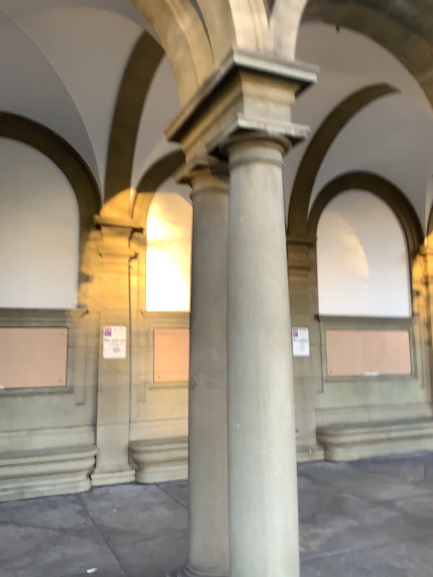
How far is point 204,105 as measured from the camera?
3.66 m

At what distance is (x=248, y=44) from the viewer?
3312mm

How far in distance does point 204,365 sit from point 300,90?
1.96 m

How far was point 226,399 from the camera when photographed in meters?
3.36

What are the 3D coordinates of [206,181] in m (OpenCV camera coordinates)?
(-0.07, -0.79, 3.83)

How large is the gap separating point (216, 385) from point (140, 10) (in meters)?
3.03

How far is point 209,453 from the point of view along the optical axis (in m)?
3.60

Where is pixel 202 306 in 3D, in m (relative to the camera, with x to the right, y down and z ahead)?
(-0.10, 0.13, 3.75)

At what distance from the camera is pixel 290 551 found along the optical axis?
3040 mm

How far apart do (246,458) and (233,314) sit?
2.77ft

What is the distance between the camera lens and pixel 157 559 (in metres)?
4.22

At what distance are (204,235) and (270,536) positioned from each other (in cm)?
202

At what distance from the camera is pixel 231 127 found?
10.6 feet

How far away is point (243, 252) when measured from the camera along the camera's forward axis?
10.4 ft

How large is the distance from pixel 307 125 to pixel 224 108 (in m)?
0.56

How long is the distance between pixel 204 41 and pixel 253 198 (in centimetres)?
139

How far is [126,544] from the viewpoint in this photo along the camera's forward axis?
176 inches

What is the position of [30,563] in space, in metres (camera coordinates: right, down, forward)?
(-1.46, 2.17, 4.14)
